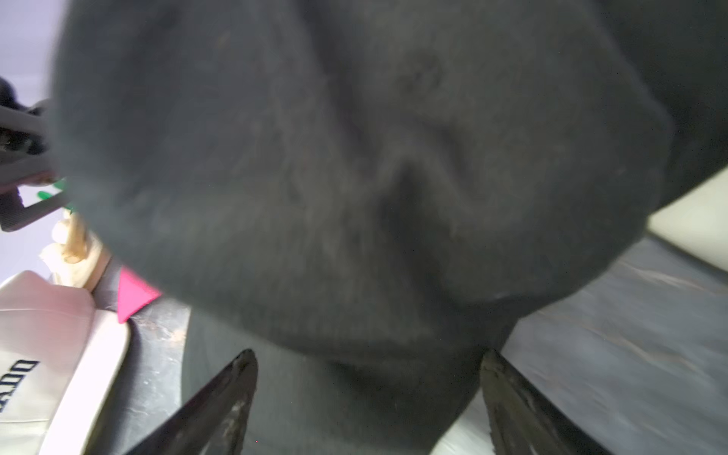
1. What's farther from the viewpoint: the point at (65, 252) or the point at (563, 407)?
the point at (65, 252)
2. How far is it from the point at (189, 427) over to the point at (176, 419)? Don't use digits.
four millimetres
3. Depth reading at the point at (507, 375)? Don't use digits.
eighty-six millimetres
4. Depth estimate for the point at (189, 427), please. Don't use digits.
sixty-five millimetres
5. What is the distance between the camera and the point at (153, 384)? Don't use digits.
two hundred sixteen millimetres
